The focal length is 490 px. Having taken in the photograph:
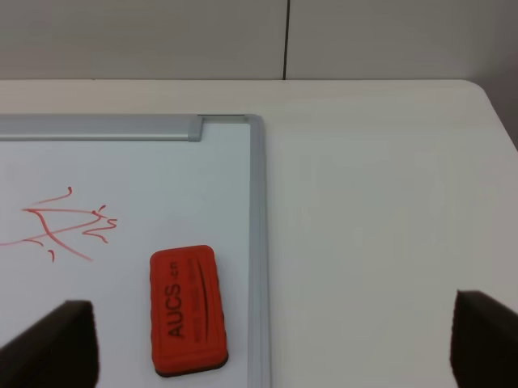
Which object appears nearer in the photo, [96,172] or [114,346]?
[114,346]

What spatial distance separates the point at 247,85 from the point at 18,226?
0.317 metres

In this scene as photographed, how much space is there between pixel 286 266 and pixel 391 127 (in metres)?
0.239

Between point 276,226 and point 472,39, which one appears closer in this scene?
point 276,226

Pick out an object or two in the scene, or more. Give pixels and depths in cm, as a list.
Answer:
- angular scribble (66, 227): 46.4 cm
- eraser (184, 309): 38.0 cm

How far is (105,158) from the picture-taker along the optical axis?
0.527 m

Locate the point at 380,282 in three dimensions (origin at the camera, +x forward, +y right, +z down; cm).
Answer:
(43.3, 10.5, 7.6)

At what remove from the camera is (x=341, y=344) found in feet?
1.283

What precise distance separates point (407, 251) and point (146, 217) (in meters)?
0.247

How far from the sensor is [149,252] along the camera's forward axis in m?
0.447

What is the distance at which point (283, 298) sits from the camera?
1.375ft

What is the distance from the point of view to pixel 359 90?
2.066ft

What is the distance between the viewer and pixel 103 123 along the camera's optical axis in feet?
1.848

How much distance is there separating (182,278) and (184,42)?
0.322 meters

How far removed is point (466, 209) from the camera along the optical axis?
1.624ft

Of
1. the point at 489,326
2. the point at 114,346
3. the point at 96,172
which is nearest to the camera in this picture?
the point at 489,326

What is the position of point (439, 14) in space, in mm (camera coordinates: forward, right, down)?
(585, 209, -212)

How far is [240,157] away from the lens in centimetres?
53.6
